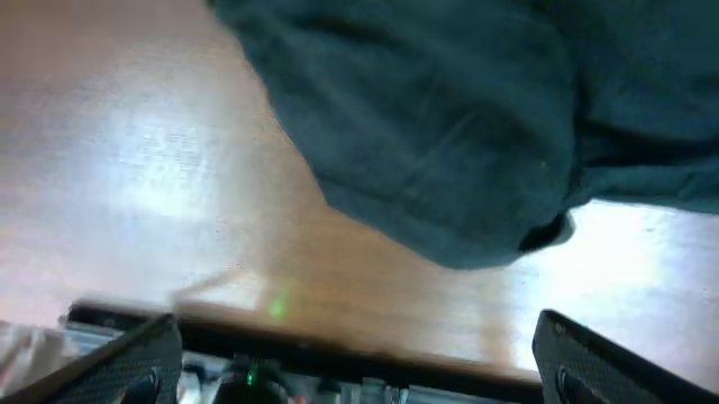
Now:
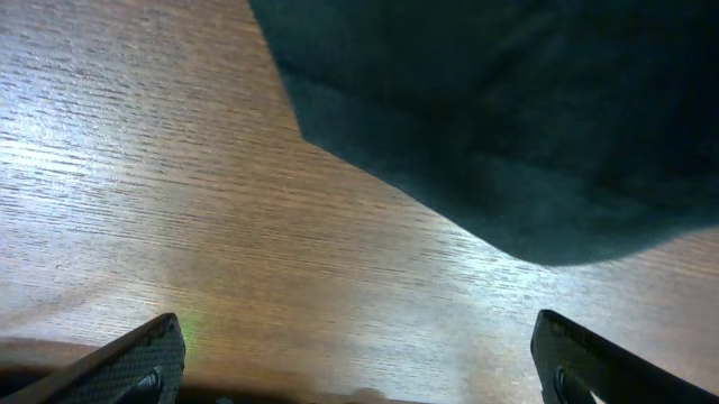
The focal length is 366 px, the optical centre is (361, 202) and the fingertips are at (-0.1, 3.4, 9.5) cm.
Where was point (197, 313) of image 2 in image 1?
[285, 290]
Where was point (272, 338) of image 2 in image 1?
[329, 307]
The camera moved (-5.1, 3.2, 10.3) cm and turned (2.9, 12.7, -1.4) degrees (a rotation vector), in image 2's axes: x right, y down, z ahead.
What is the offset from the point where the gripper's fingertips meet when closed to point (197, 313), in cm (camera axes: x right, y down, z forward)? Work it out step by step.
Same point in image 1: (285, 290)
Lens distortion: small
Corrected for the turn = (285, 290) rotated by (-2.9, -12.7, 1.4) degrees = (190, 314)
Shift in x = 190 - 197 = -7 px, too small to triangulate
Estimated depth ≈ 17.1 cm
Right of the camera = (x - centre x) × depth / focal length = (197 - 361) × 17.1 / 366 = -7.7 cm
Down from the camera = (y - centre y) × depth / focal length = (313 - 202) × 17.1 / 366 = 5.2 cm
Offset = (right, down, depth) - fingertips = (-7.7, 5.2, 17.1) - (-0.1, 3.4, 9.5) = (-7.6, 1.8, 7.6) cm
Would the fingertips close on that exact spot? no
